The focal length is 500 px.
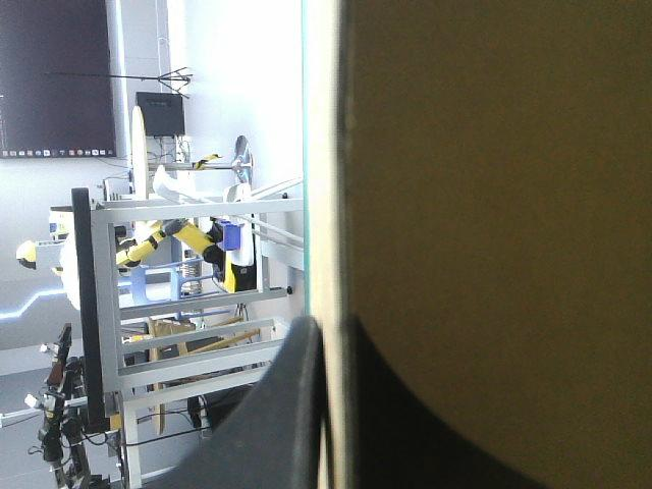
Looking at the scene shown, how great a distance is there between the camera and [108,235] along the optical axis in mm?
1771

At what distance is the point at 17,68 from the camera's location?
508.6cm

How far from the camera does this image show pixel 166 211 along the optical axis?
1.90 metres

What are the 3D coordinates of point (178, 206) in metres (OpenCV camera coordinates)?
(-0.550, -0.051, 1.933)

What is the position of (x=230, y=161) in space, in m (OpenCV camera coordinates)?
(-0.789, -0.501, 4.338)

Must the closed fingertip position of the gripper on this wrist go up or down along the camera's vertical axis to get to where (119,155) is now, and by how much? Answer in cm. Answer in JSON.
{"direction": "up", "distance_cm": 74.2}

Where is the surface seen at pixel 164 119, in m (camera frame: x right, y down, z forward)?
(-1.750, -1.109, 5.608)

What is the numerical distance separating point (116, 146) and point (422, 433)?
6013 millimetres

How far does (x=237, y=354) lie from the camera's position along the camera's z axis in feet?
6.78

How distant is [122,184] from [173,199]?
11.321 ft

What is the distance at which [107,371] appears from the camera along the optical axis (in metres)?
1.82

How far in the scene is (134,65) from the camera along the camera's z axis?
5.60 meters

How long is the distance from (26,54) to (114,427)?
4.59 m

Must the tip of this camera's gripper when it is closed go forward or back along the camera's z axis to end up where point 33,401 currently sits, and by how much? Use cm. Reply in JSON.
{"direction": "forward", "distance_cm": 180.7}

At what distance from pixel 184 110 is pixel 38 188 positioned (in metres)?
1.72

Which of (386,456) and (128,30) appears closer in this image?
(386,456)

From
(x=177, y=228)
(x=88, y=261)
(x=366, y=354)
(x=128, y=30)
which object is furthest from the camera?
(x=128, y=30)

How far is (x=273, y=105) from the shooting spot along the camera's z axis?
337.0 centimetres

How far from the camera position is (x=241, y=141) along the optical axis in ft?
13.18

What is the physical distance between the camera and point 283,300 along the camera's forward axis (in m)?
3.42

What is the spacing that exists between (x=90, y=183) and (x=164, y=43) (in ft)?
5.79

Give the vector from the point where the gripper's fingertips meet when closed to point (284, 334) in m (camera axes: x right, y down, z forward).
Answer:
(-0.239, 0.697, 3.062)

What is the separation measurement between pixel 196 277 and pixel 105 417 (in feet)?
10.63

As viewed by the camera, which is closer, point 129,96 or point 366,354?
point 366,354

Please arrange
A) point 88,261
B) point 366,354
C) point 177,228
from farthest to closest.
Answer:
point 177,228
point 88,261
point 366,354

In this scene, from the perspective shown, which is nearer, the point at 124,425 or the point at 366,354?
the point at 366,354

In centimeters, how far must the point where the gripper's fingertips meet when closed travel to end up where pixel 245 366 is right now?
209.7
